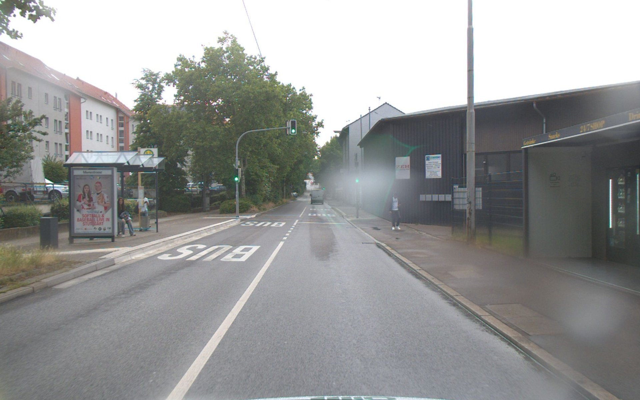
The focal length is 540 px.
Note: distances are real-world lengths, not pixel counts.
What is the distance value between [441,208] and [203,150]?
20.8 meters

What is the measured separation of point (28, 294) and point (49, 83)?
6340 cm

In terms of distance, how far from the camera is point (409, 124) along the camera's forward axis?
3045 cm

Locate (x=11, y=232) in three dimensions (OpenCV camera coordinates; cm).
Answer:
(-1166, 126, 2002)

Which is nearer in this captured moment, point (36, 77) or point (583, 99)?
point (583, 99)

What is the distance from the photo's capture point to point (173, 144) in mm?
46409

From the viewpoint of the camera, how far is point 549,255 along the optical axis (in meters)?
11.8

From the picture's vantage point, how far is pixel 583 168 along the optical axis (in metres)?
11.8

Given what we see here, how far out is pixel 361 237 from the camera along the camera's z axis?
2055cm

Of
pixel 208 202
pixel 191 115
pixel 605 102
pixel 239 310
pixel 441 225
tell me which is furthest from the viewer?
pixel 208 202

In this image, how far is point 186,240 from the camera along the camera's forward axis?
1828 centimetres

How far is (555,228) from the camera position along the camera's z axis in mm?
11205

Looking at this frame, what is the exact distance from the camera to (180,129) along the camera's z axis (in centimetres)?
4310

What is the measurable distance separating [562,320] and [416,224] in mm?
22881

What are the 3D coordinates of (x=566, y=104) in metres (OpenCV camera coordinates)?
(10.94, -3.98, 24.40)

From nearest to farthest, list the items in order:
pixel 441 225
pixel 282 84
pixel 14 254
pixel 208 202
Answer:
pixel 14 254 < pixel 441 225 < pixel 282 84 < pixel 208 202

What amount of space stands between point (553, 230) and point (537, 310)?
5352mm

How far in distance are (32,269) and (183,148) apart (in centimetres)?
3731

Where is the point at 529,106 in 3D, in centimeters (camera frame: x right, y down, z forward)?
(975, -409, 2566)

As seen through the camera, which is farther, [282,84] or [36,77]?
[36,77]

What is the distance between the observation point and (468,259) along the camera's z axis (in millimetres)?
12244

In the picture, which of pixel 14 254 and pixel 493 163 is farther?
pixel 493 163

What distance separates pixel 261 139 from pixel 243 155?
3.32m
